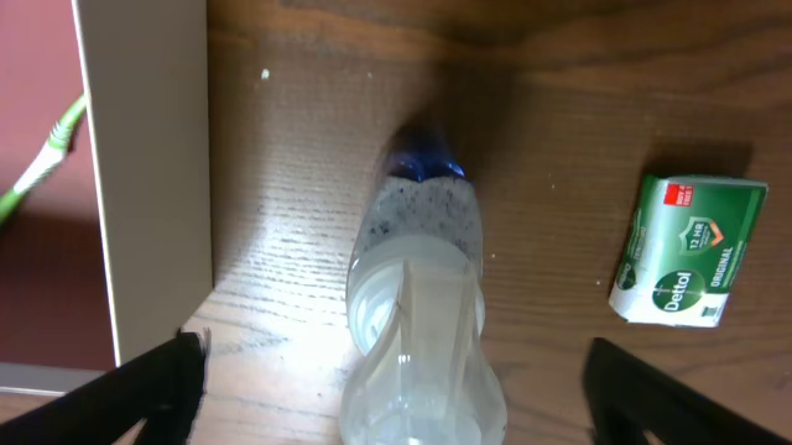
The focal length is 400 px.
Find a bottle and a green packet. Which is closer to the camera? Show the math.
Bottle: pixel (422, 391), depth ≈ 7.4 cm
Green packet: pixel (694, 220), depth ≈ 20.8 cm
Compare the depths: 7.4 < 20.8
Closer: bottle
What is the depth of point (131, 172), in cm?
15.3
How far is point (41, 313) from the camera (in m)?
0.215
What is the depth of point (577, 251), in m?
0.246
